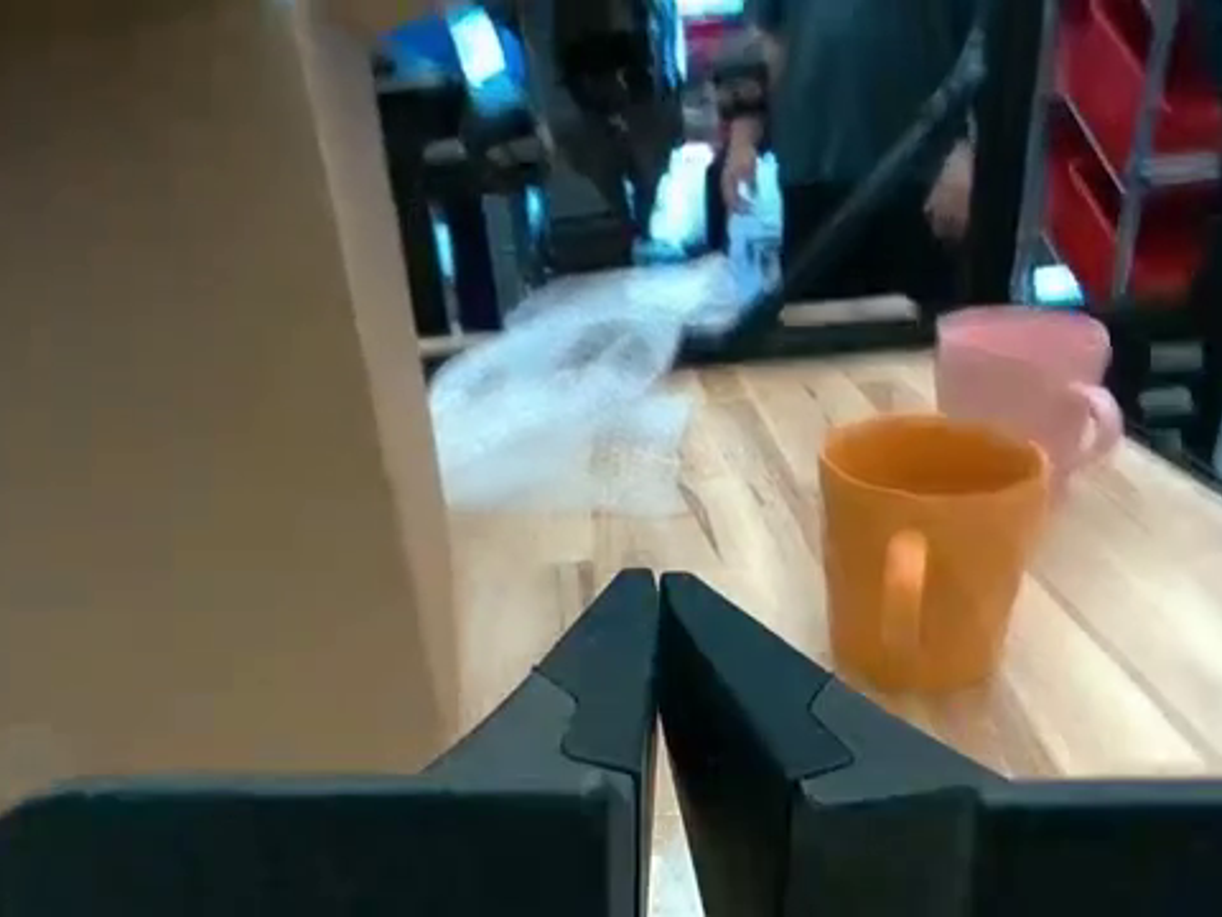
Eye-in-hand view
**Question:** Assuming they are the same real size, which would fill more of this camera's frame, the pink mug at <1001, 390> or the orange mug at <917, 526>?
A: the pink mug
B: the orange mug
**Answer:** B

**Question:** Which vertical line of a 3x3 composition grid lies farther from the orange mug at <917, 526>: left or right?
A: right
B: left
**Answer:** B

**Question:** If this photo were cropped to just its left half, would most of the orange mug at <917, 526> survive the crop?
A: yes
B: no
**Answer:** B

